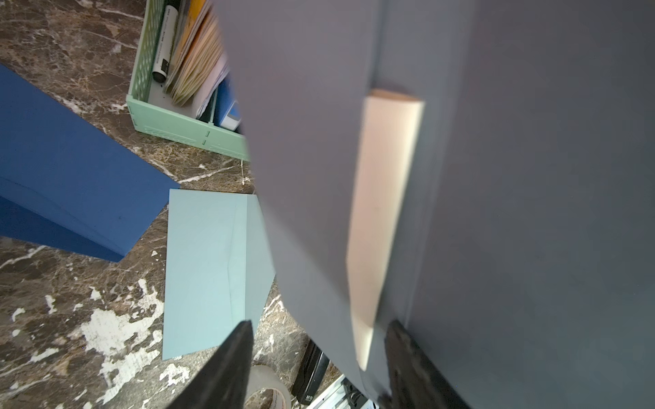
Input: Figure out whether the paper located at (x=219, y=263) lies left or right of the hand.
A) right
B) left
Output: B
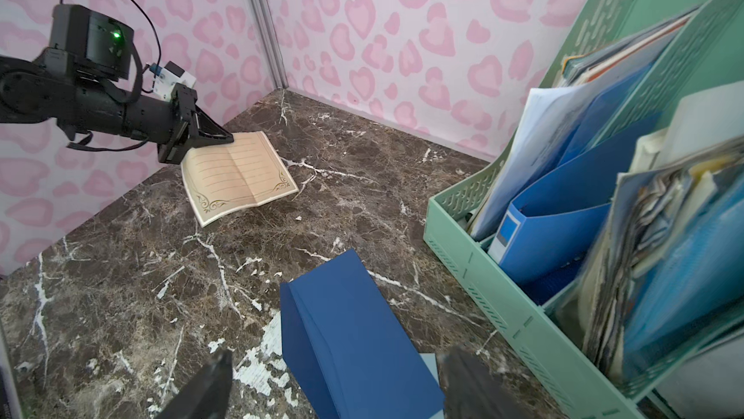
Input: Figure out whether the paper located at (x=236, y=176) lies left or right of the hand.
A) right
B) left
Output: B
